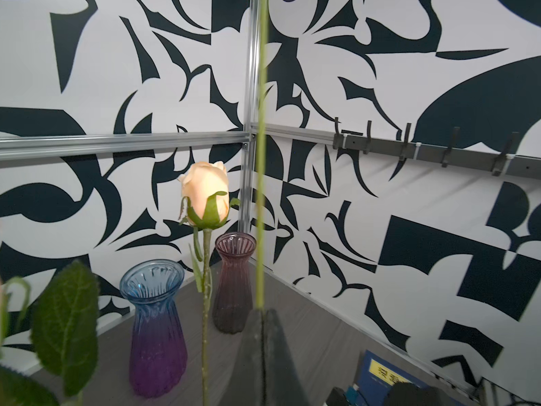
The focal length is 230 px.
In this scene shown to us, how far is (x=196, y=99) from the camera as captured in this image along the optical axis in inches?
23.73

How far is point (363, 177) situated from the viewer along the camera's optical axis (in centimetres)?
60.2

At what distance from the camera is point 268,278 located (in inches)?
30.34

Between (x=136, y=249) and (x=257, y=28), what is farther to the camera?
(x=257, y=28)

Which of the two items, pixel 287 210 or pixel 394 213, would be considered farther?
pixel 287 210

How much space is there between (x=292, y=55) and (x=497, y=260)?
0.659 m

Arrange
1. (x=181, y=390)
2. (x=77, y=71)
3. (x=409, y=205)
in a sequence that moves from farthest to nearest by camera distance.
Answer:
(x=409, y=205), (x=181, y=390), (x=77, y=71)

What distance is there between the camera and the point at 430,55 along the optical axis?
47.2 centimetres

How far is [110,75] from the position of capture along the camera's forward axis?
0.435 meters

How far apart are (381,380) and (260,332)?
0.569 meters

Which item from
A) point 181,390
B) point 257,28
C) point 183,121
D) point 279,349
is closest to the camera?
point 279,349

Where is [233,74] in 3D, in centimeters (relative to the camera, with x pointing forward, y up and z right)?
(67.5, 36.6, -11.4)

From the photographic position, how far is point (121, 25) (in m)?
0.425

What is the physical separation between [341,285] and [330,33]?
2.134 feet

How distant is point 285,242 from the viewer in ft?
2.636

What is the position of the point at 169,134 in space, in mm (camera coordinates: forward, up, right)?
(550, 160, -251)

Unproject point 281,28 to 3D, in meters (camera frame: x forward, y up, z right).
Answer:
(0.647, 0.474, 0.032)

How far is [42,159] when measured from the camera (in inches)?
15.62

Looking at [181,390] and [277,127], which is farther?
[277,127]

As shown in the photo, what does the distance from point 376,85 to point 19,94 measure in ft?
2.265

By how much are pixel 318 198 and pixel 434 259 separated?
30.4cm

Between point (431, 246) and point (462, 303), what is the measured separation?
12.9cm

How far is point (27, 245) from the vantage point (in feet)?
1.359
